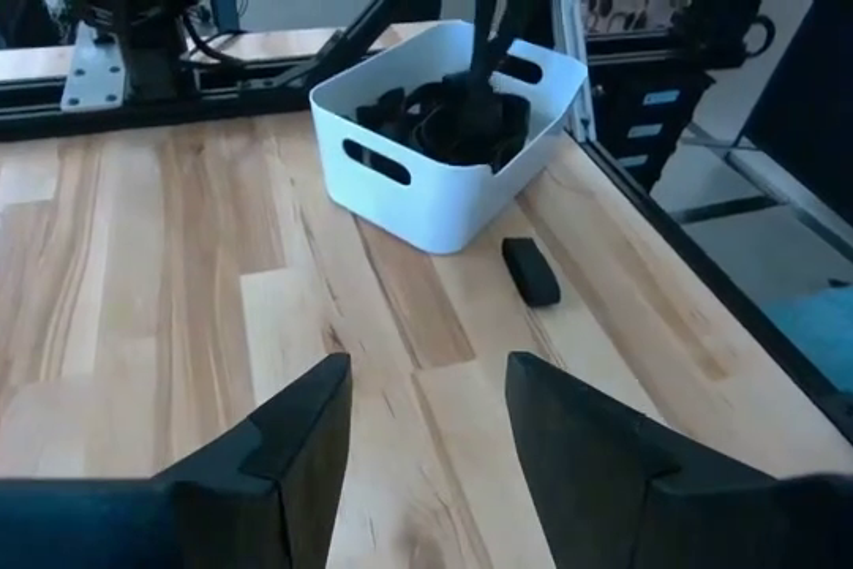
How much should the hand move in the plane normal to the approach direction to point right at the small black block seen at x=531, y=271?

Right 0.085 meters / down 0.051 meters

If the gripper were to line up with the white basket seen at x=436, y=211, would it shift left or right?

Right

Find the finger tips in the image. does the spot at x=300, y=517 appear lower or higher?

Lower

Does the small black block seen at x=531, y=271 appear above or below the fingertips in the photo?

Above

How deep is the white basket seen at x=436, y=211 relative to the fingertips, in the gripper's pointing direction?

0.234 meters

